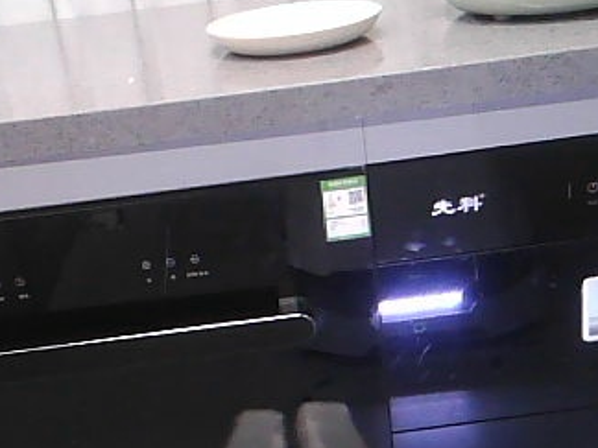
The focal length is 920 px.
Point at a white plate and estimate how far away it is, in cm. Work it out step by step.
Location: (331, 30)
Opposite edges: (215, 39), (376, 16)
Apparent size = √((376 − 215)² + (39 − 16)²) = 163 px
Real size ≈ 17.0 cm
Distance = focal length × real size / apparent size = 920 × 17.0 / 163 = 96.0 cm
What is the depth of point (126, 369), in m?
0.95
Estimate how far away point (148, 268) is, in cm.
92.1
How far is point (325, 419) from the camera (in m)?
0.12
